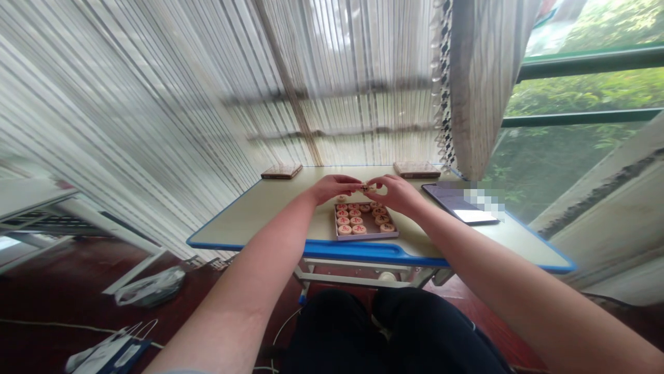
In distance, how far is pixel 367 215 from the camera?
15.09 inches

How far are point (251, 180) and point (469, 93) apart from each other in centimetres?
71.7

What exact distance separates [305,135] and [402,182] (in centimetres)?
40.0

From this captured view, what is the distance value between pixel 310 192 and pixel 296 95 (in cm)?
38.4

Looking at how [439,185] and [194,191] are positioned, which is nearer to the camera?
[439,185]

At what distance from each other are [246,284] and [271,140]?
0.56 metres

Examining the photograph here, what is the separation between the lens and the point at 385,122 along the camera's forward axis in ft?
1.63

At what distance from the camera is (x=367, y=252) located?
282mm

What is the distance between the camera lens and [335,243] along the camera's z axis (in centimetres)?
29.8

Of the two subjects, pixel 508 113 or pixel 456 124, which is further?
pixel 508 113

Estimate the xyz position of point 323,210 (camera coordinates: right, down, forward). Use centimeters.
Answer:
(-2.4, 8.2, 39.7)

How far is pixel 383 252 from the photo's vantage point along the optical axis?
10.87 inches

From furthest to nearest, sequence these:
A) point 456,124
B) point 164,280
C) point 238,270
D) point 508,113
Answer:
point 508,113, point 164,280, point 456,124, point 238,270

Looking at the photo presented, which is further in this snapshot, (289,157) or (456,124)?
(289,157)

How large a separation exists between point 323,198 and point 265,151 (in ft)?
1.43

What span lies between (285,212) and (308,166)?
419mm

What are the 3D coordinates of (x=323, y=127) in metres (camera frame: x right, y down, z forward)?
(-0.030, -0.242, 0.511)

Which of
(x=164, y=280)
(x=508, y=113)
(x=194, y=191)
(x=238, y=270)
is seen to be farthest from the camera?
(x=508, y=113)

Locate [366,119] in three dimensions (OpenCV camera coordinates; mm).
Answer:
(99, -259, 482)

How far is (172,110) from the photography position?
16.75 inches

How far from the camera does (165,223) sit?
0.80m

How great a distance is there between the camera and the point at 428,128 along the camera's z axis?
1.634ft

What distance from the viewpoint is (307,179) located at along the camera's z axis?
668 millimetres
